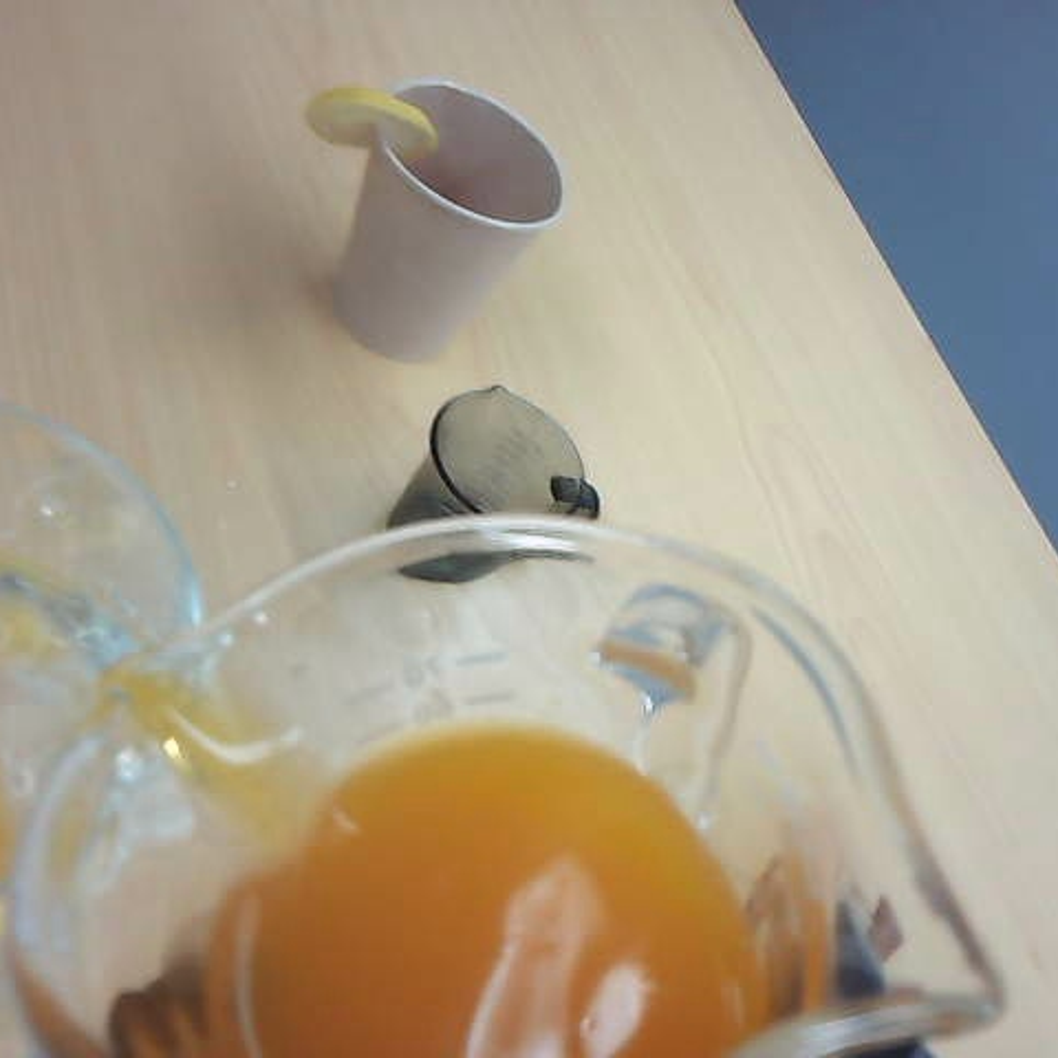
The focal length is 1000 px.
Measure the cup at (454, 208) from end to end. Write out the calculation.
Real span: about 10.9 cm
Opposite edges: (399, 357), (495, 101)
Span in the image = sqrt((495 - 399)^2 + (357 - 101)^2) = 273 px
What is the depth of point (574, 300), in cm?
51.2
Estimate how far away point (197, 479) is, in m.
0.355
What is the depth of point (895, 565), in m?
0.536
